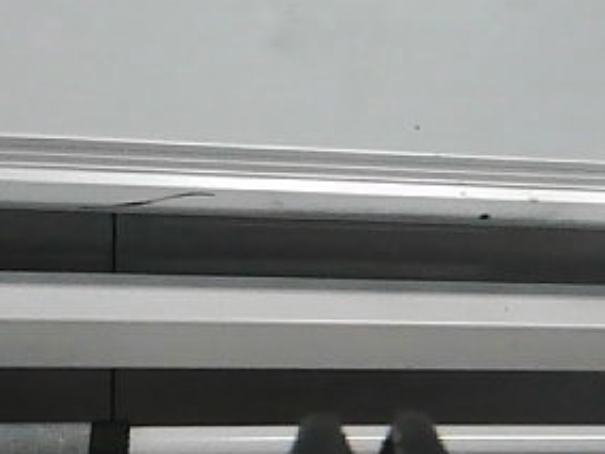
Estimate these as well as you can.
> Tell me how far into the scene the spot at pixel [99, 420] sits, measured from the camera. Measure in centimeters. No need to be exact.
It's 33 cm away.
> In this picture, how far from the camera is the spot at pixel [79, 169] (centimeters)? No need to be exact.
Around 27 cm.
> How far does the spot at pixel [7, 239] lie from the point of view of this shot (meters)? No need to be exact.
About 0.29 m.
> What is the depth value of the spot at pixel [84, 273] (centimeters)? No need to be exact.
I'd say 30 cm.
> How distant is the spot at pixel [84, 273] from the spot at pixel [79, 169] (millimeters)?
Best guess: 43 mm.
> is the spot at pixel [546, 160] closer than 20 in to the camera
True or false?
True
